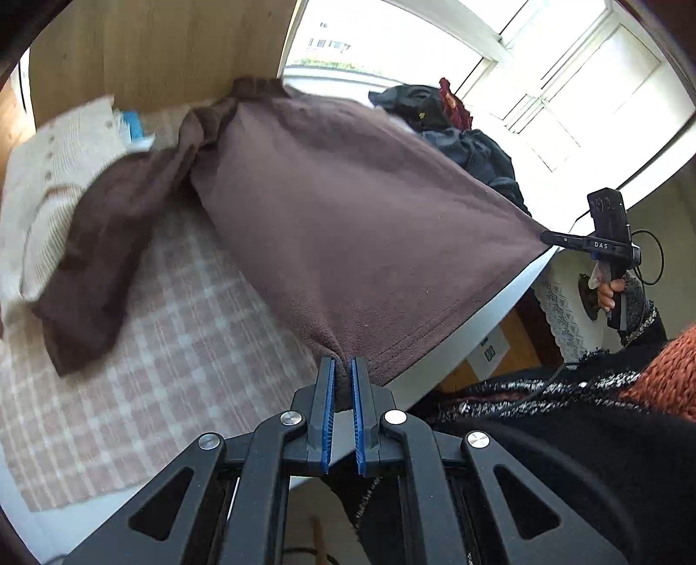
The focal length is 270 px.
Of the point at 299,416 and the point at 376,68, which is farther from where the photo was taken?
the point at 376,68

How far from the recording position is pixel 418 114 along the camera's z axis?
592 millimetres

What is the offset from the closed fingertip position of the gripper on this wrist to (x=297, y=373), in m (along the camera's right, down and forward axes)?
(-0.049, 0.048, 0.141)

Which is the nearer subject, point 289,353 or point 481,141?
point 289,353

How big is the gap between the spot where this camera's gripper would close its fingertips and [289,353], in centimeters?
16.1

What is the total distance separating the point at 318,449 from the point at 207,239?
11.62 inches

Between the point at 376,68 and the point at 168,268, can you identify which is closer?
the point at 168,268

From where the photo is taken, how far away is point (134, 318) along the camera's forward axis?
0.224 metres

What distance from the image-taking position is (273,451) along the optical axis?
0.202 ft

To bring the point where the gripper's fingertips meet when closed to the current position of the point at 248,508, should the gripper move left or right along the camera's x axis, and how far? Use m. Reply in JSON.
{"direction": "left", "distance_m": 0.021}

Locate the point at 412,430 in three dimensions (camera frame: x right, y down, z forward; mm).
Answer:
(20, 40, 70)

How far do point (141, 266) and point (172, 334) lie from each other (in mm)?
95

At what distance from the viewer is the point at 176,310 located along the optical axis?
0.816 feet

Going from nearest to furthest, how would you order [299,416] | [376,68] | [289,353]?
[299,416], [289,353], [376,68]

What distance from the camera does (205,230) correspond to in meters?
0.293

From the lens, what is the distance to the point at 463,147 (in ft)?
1.561

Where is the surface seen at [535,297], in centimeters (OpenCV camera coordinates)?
(70.4, 1.1, 80.6)

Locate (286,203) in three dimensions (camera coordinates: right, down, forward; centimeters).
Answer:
(-4.7, -7.4, 20.6)

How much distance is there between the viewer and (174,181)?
22.0cm

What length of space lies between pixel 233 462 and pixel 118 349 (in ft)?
0.834

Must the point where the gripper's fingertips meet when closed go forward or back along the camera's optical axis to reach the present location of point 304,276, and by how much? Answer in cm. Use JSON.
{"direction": "forward", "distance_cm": 4.6}

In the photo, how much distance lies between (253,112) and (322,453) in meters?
0.412

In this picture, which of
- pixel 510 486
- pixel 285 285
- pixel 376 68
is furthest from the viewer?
pixel 376 68

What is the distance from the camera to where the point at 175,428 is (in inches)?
7.78

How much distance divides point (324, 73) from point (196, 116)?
1.656 feet

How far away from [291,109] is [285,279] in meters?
0.289

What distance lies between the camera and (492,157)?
1.566 feet
